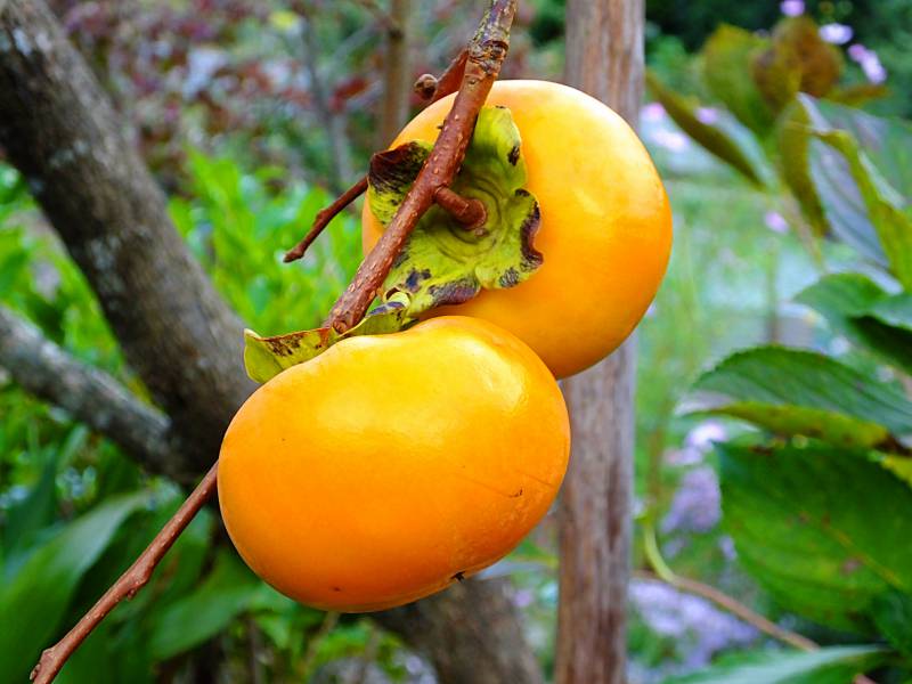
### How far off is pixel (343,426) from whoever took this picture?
30.0 centimetres.

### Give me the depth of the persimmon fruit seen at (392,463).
29.9 centimetres.

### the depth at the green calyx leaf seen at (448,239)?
33.9 centimetres.

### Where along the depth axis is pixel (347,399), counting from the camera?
30.1 centimetres.

